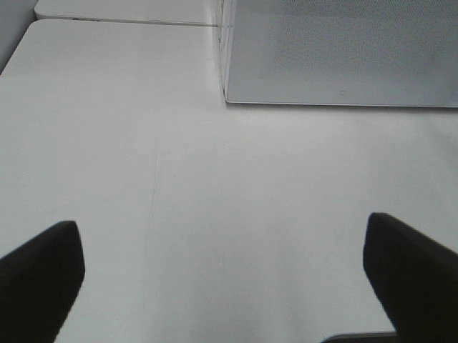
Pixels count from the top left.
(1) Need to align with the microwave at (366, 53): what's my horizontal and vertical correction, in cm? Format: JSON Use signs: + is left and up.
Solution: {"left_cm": -18.3, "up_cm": 3.4}
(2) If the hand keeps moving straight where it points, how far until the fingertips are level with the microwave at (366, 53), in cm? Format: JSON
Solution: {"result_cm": 36.9}
